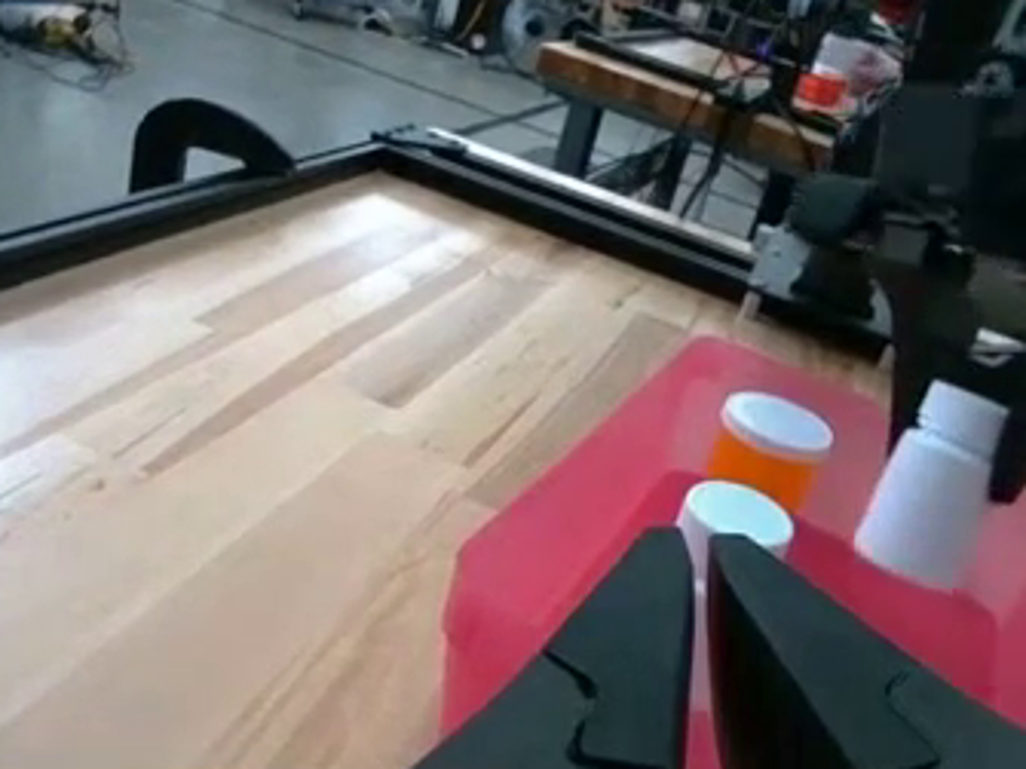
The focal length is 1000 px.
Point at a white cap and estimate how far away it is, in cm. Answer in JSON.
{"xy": [770, 421], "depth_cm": 39.6}
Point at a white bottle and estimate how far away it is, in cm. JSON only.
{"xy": [932, 491], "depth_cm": 35.0}
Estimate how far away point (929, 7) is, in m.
0.607
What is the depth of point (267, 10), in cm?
460.8
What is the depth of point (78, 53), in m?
3.534
